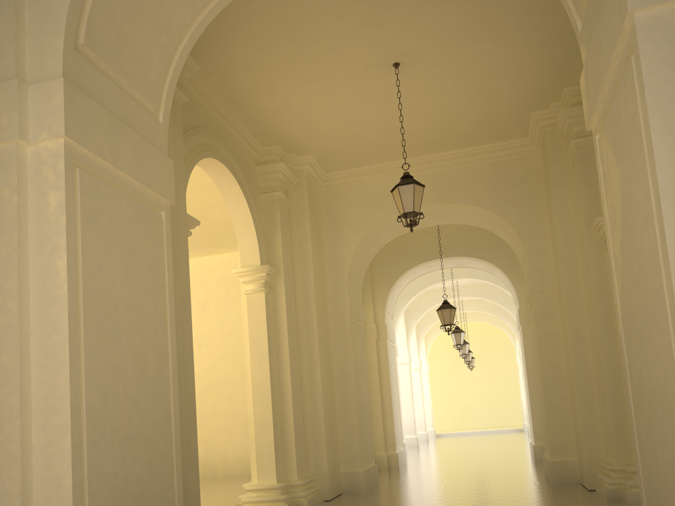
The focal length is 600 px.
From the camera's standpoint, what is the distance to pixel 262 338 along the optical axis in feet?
33.9

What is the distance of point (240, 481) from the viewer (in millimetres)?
15326

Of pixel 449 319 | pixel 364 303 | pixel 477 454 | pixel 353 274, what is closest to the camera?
pixel 353 274

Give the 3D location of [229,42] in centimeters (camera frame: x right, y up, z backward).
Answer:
(-145, 277, -850)

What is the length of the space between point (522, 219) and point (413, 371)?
18.0m

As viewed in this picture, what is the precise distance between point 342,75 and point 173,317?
18.0ft

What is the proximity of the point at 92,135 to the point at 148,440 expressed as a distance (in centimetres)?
233

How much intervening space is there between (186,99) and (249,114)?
2.44 metres

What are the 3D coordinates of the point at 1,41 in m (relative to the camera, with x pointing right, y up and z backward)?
(-2.36, 1.46, -4.46)

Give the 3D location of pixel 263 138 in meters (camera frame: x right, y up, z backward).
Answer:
(-1.33, 2.03, -11.19)

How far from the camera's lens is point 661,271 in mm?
3245

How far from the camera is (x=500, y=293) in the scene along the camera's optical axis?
81.6 feet

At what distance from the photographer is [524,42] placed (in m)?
9.05

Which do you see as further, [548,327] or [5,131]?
[548,327]

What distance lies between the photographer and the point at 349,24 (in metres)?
8.34

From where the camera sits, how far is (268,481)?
9.68 metres

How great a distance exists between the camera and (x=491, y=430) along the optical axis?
31430 mm

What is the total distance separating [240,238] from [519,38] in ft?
17.5

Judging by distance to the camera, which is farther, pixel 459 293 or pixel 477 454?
pixel 459 293

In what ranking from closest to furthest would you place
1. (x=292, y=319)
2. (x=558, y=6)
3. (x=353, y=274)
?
1. (x=558, y=6)
2. (x=292, y=319)
3. (x=353, y=274)

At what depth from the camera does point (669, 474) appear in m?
3.30

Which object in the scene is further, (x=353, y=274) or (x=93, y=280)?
(x=353, y=274)

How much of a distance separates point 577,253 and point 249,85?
6.10 metres
